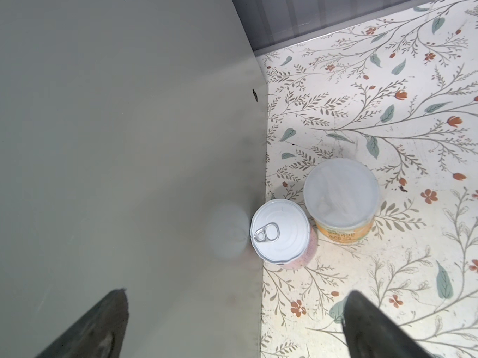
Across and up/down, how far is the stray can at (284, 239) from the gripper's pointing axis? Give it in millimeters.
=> right: 61 mm, down: 111 mm
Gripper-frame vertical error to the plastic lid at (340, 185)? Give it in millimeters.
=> down: 43 mm
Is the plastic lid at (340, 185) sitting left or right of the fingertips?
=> right
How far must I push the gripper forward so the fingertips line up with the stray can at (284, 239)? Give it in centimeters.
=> 15.6 cm
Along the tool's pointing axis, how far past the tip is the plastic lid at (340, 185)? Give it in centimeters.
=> 15.9 cm
